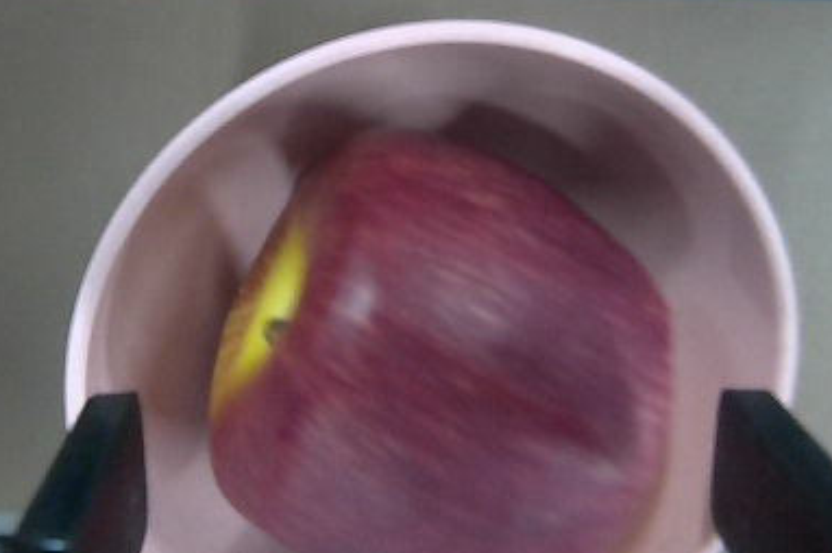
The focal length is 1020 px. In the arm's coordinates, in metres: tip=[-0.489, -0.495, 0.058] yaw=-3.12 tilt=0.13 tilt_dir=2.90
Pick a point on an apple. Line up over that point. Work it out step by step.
Apple: at (438, 390)
Spot straight below the gripper: (419, 409)
Gap right in the image ≈ 0.003 m
Gap up in the image ≈ 0.003 m
Image right, in the arm's axes = (cos(yaw), sin(yaw)) = (cos(-3.12), sin(-3.12)) = (-1.000, -0.022)
Image up, in the arm's axes = (-sin(yaw), cos(yaw)) = (0.022, -1.000)
Move = gap right * image right + gap up * image up = 0.003 * (-1.000, -0.022) + 0.003 * (0.022, -1.000) = (-0.003, -0.003) m
Goal = tip + move = (-0.489, -0.495) + (-0.003, -0.003) = (-0.492, -0.498) m
Distance to move = sqrt((-0.003)^2 + (-0.003)^2) = 0.004 m
Already lined up (within 0.02 m)? 0.004 < 0.02, so yes
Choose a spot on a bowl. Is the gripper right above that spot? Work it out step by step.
Bowl: at (549, 103)
Spot straight below the gripper: (419, 409)
Gap right in the image ≈ 0.032 m
Gap up in the image ≈ 0.042 m
Image right, in the arm's axes = (cos(yaw), sin(yaw)) = (cos(-3.12), sin(-3.12)) = (-1.000, -0.022)
Image up, in the arm's axes = (-sin(yaw), cos(yaw)) = (0.022, -1.000)
Move = gap right * image right + gap up * image up = 0.032 * (-1.000, -0.022) + 0.042 * (0.022, -1.000) = (-0.031, -0.043) m
Goal = tip + move = (-0.489, -0.495) + (-0.031, -0.043) = (-0.520, -0.538) m
Distance to move = sqrt((-0.031)^2 + (-0.043)^2) = 0.053 m
Lined up (within 0.02 m)? 0.053 >= 0.02, so no
